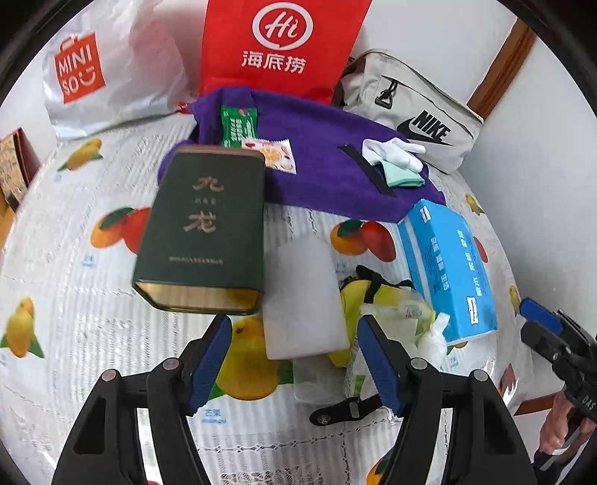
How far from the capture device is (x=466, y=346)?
8.34 inches

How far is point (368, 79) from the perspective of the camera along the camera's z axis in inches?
12.15

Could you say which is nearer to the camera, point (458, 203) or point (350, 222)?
point (350, 222)

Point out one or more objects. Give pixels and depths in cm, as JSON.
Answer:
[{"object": "dark green tea tin", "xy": [201, 231], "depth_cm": 12.5}, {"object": "blue tissue pack", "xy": [447, 269], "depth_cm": 18.3}, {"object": "white foam block", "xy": [302, 298], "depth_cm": 14.7}, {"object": "yellow pouch", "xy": [354, 298], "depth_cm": 17.2}]

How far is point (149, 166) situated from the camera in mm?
212

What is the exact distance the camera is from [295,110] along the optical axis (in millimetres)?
316

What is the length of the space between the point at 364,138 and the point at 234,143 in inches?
9.10

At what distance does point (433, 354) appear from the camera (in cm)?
13.3

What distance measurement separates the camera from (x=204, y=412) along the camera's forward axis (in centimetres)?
12.7

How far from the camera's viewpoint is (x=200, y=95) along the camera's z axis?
28.7 cm

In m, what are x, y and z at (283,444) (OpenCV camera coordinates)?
(-0.008, 0.137, 0.129)

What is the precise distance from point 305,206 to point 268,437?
215 millimetres

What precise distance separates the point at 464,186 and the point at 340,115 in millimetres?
364

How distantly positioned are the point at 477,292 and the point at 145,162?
39.2 cm

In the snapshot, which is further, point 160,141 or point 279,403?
point 160,141

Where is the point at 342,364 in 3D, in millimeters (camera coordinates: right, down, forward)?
(37, 80, 160)

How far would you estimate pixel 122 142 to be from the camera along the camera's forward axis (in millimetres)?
218

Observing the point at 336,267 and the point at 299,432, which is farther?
the point at 336,267
